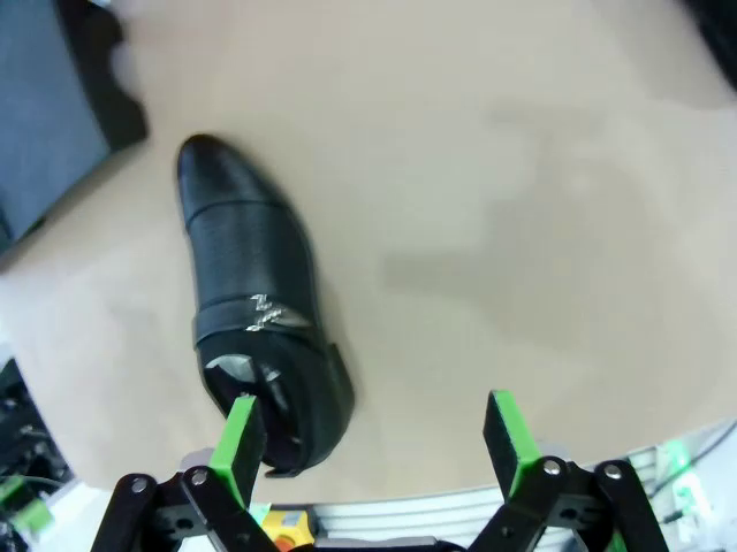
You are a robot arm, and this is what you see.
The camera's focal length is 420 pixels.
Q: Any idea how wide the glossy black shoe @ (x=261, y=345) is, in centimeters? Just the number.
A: 9.3
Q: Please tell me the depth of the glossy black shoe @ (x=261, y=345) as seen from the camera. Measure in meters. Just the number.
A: 0.267
